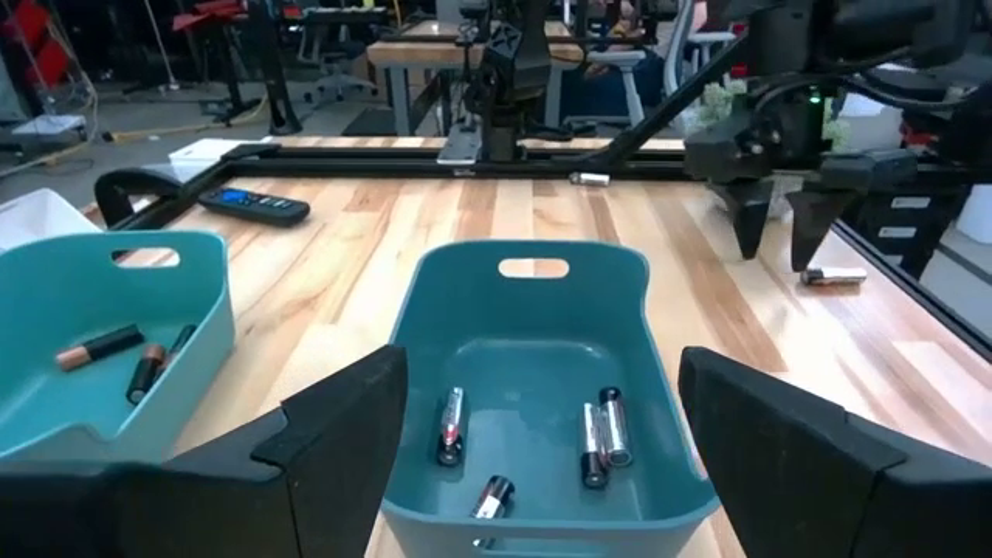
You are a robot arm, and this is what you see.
Query: Is the teal bin at (529, 340) inside 0.2 meters of the manipulator's finger tips?
Result: No
Query: Looking at the image, is the small cylinder at (611, 397) situated on the gripper's left or right?
Result: In the photo, the small cylinder at (611, 397) is found to the right of the gripper.
Query: From the fingertips, how far forward (along the gripper axis) is the small cylinder at (611, 397), in m?
Result: To be level with the small cylinder at (611, 397), the gripper must still advance 0.166 meters.
Query: Say whether I should move up or down, in my camera's view, to point at the small cylinder at (611, 397).
Result: In the camera picture, the jaws need to travel toward the small cylinder at (611, 397) by going down.
